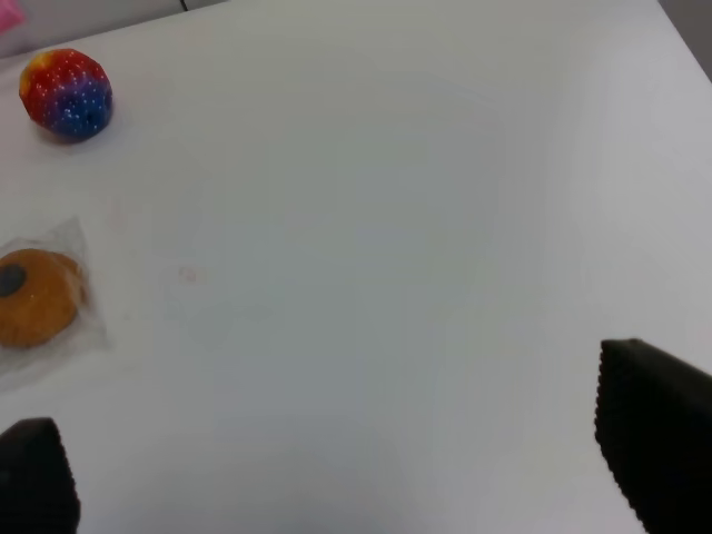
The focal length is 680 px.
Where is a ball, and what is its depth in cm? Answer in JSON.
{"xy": [65, 88], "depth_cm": 54.2}
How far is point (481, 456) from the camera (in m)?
0.378
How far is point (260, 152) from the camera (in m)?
0.554
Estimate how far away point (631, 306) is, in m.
0.432
